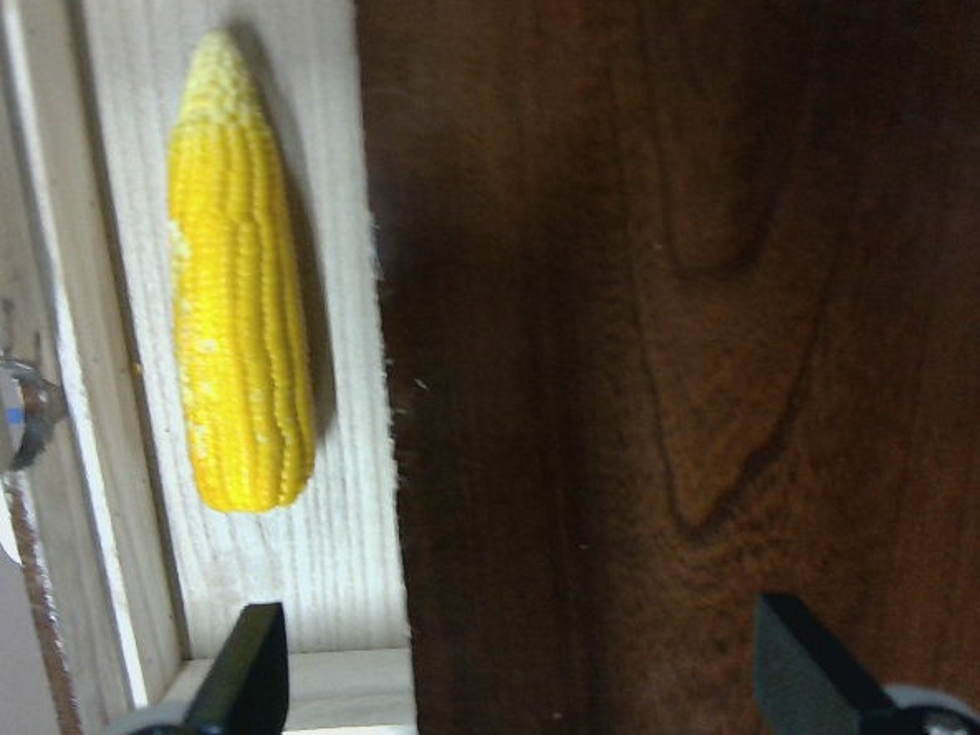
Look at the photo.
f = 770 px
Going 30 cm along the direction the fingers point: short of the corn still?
No
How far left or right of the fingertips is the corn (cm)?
left by 9.3
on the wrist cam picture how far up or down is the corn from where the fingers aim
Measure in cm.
up by 5.4
